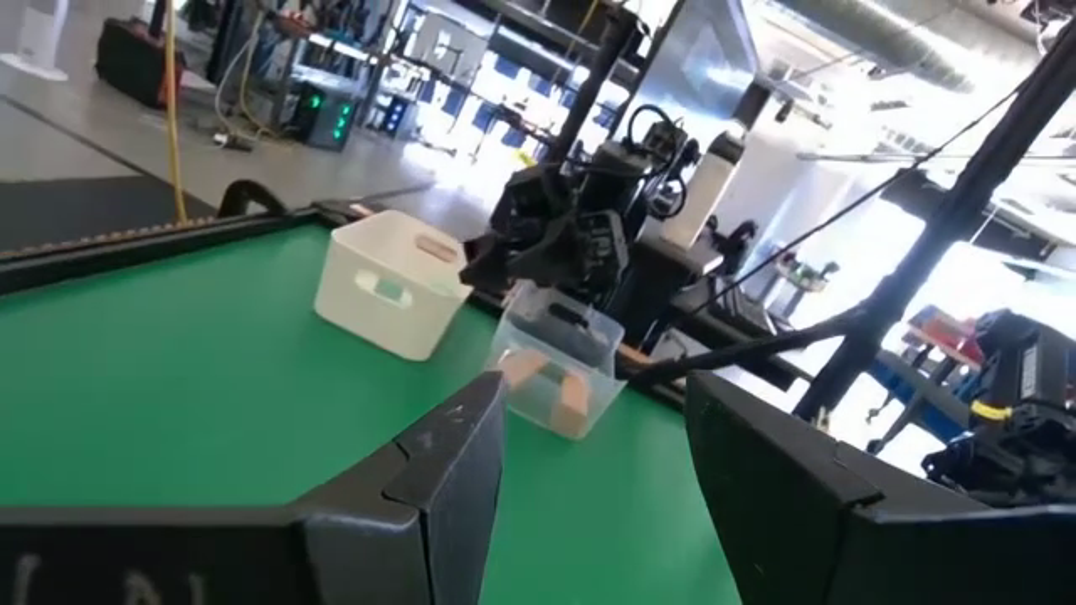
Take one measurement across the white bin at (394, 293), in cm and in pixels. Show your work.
Real size ~ 13.0 cm
Edges: (330, 249), (456, 312)
Size in pixels = sqrt((456 - 330)**2 + (312 - 249)**2) = 141 px
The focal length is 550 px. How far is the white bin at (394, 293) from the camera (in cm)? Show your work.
Distance = focal length * real size / size in pixels = 550 * 13.0 / 141 = 50.7 cm
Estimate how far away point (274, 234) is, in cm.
65.1
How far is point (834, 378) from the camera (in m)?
0.716
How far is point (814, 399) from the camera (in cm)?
73.4
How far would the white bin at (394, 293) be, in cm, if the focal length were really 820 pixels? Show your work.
Distance = focal length * real size / size in pixels = 820 * 13.0 / 141 = 75.6 cm
